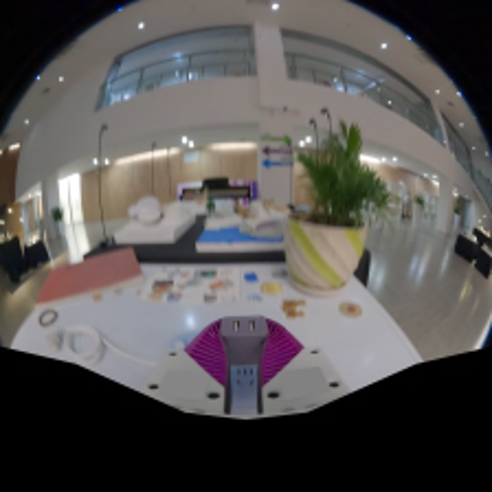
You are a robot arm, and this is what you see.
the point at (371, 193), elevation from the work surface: 21.9 cm
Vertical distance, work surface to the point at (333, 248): 11.7 cm
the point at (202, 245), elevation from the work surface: 0.0 cm
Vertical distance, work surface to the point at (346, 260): 9.4 cm
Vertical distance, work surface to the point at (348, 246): 12.1 cm
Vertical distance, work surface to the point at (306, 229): 14.4 cm
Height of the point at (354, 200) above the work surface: 20.1 cm
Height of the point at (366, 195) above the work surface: 21.4 cm
